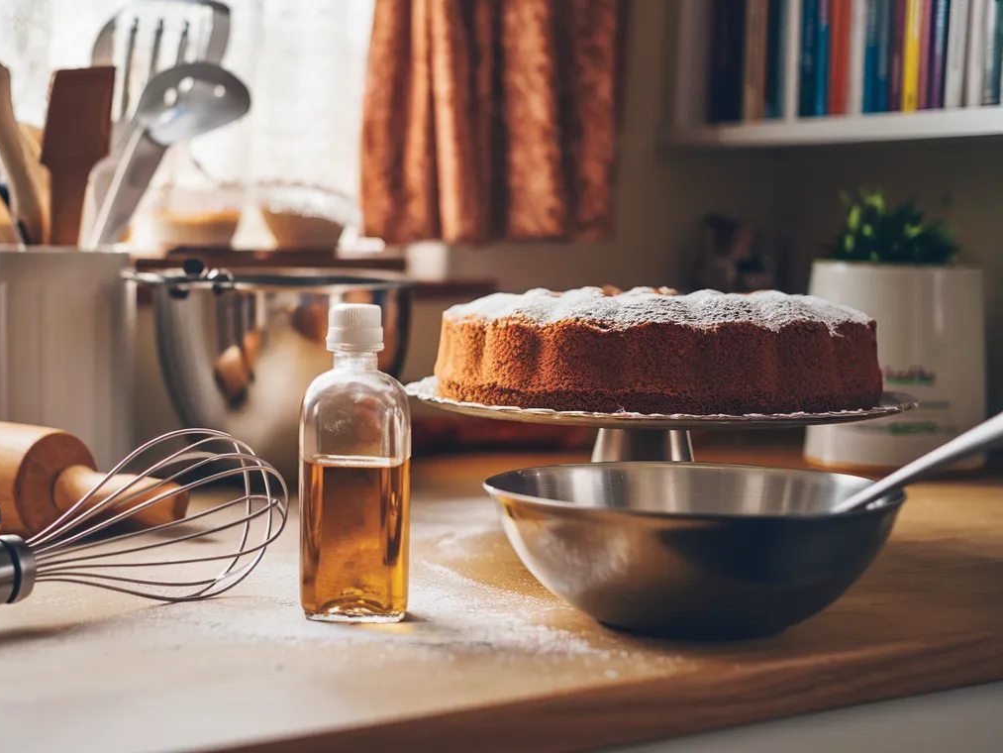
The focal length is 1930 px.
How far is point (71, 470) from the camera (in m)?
1.107
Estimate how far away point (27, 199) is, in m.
1.199
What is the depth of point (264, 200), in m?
1.486
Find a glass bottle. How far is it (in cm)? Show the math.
Position in the image: (353, 480)
Edges: (353, 621), (355, 304)
Size in pixels = √((355 - 353)² + (621 - 304)²) = 317 px
Real size ≈ 15.6 cm
Depth = focal length × real size / size in pixels = 1930 × 15.6 / 317 = 95.0 cm
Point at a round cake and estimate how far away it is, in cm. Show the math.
Position in the image: (659, 353)
Edges: (440, 349), (876, 360)
Size in pixels = √((876 - 440)² + (360 - 349)²) = 436 px
Real size ≈ 24.6 cm
Depth = focal length × real size / size in pixels = 1930 × 24.6 / 436 = 108.9 cm
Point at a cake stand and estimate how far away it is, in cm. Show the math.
Position in the image: (652, 426)
Edges: (405, 388), (915, 407)
Size in pixels = √((915 - 405)² + (407 - 388)²) = 510 px
Real size ≈ 29.7 cm
Depth = focal length × real size / size in pixels = 1930 × 29.7 / 510 = 112.4 cm
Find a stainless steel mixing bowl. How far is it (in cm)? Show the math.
Position in the image: (690, 541)
Edges: (504, 526), (876, 553)
Size in pixels = √((876 - 504)² + (553 - 526)²) = 373 px
Real size ≈ 17.4 cm
Depth = focal length × real size / size in pixels = 1930 × 17.4 / 373 = 90.0 cm
